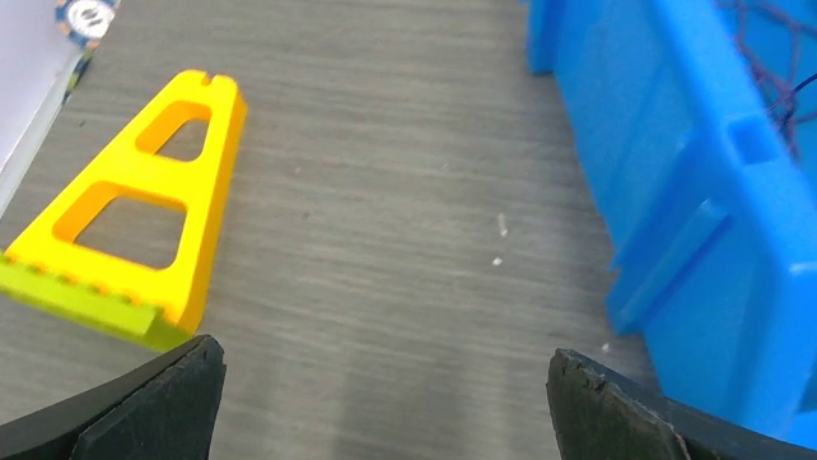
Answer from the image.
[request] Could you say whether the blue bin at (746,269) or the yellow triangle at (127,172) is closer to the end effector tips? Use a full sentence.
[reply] Between the blue bin at (746,269) and the yellow triangle at (127,172), my fingertips are closest to the blue bin.
